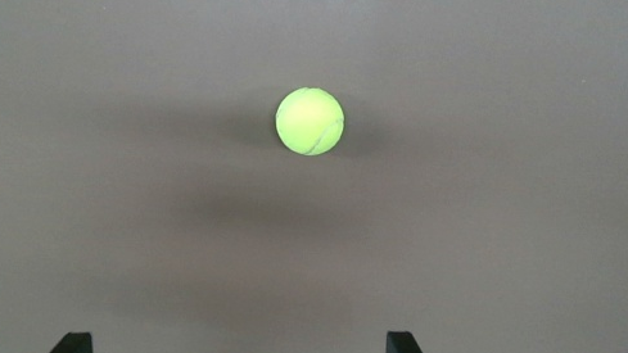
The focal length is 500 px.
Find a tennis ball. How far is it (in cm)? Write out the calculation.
Position in the image: (310, 117)
Edges: (276, 121), (343, 121)
Span in pixels = 343 − 276 = 67 px
Physical span ≈ 6.3 cm
Depth = focal length × physical span ÷ span in pixels = 500 × 6.3 ÷ 67 = 47.0 cm
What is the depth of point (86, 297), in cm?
57.3
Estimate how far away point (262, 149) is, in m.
0.526
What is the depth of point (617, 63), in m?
0.495
